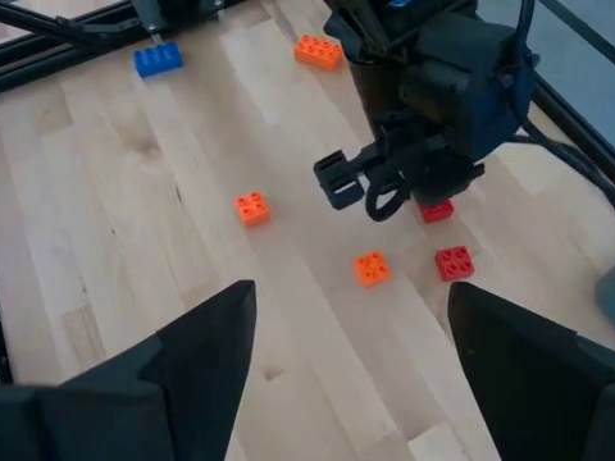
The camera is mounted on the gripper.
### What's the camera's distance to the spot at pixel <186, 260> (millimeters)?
486 mm

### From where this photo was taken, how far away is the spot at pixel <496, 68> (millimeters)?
245 mm

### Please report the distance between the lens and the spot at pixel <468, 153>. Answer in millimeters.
277 mm

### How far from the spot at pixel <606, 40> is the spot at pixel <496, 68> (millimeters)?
1924 mm

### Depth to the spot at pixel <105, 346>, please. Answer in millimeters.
450 mm

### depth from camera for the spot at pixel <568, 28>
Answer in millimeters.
1679 mm

